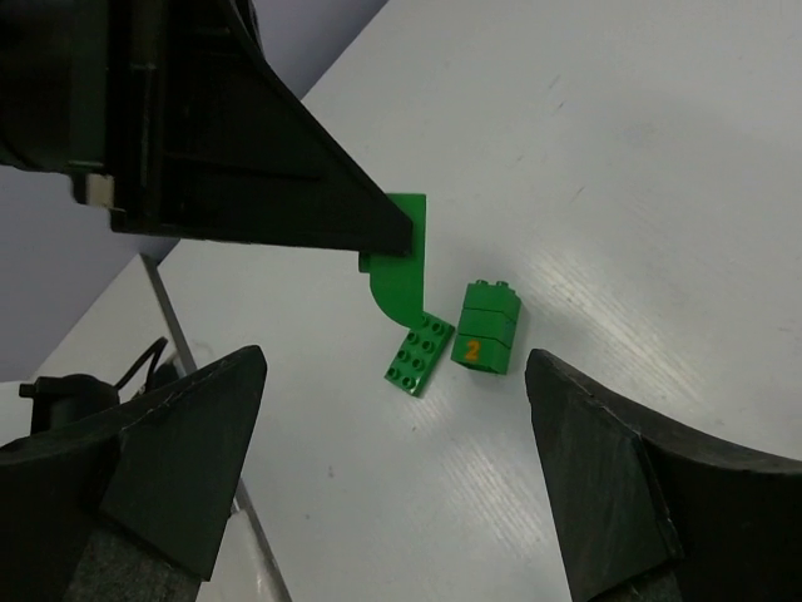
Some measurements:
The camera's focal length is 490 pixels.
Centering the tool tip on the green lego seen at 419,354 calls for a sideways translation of 1.1cm to the right.
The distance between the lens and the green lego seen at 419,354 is 38.8cm.
